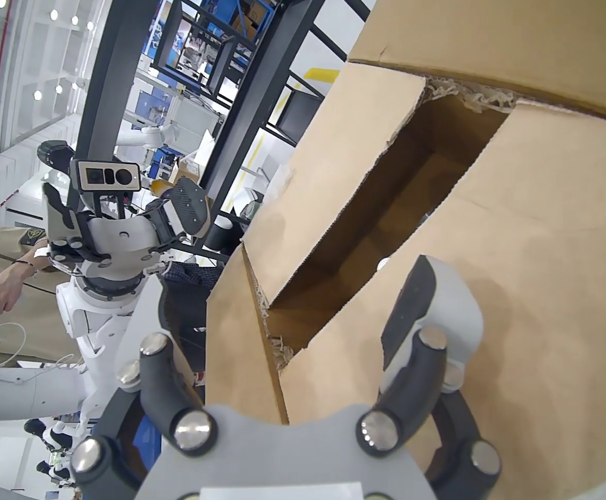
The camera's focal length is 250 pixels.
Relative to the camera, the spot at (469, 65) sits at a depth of 131 mm.
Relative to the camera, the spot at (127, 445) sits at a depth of 69 mm.
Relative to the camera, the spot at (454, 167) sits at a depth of 287 mm.
